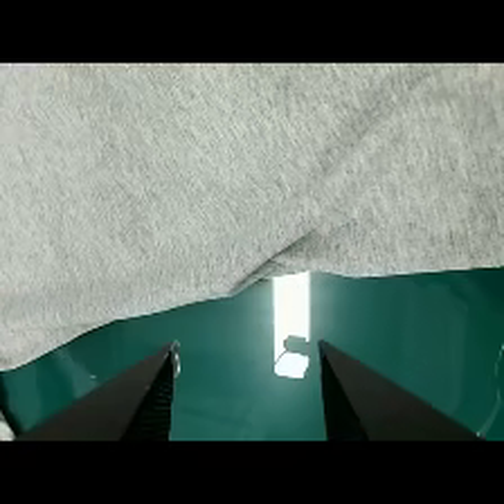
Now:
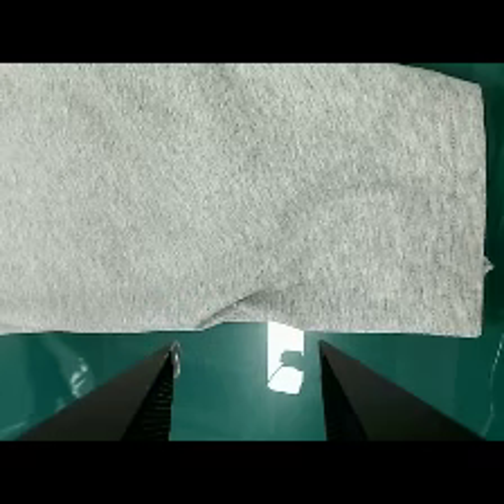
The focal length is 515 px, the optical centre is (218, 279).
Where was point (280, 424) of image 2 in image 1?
[286, 409]
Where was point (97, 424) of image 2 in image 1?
on the gripper
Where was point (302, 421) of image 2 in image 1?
[309, 407]
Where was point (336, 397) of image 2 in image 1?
on the gripper
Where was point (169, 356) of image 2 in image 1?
on the gripper
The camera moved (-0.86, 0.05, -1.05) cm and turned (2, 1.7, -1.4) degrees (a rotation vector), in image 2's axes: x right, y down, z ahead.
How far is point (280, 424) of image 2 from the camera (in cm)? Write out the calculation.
Match in image 1: (286, 409)
Lens distortion: small
Corrected for the turn = (286, 409) rotated by (-2, -1.7, 1.4) degrees = (268, 429)
Disparity in x = 268 − 280 = -12 px
Pixels from centre = 268 − 218 = 50 px
Depth = (focal length × move right − pixels from centre × move ahead) ÷ disparity = (515 × (-0.86) − 50 × (-1.05)) ÷ (-12) = (-442.9 − (-52.5)) ÷ (-12) = -390.4 ÷ (-12) = 32.5 cm
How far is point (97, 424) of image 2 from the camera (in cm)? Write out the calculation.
Match in image 1: it moves with the camera, so can't triangulate
Depth by eye ≈ 10.9 cm
